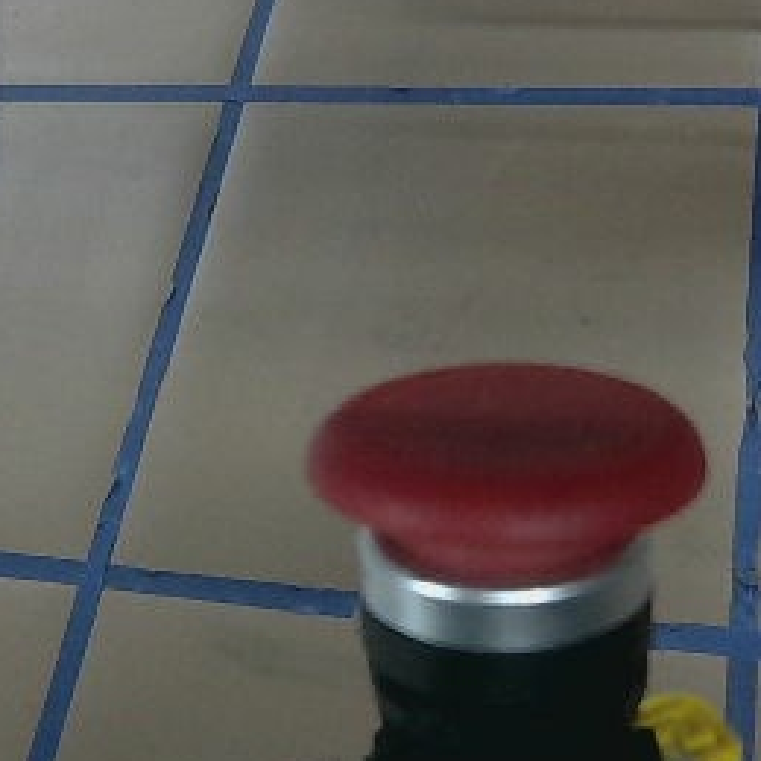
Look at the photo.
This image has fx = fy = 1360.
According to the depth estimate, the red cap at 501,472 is 125 millimeters from the camera.
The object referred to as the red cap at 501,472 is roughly 37 millimeters long.
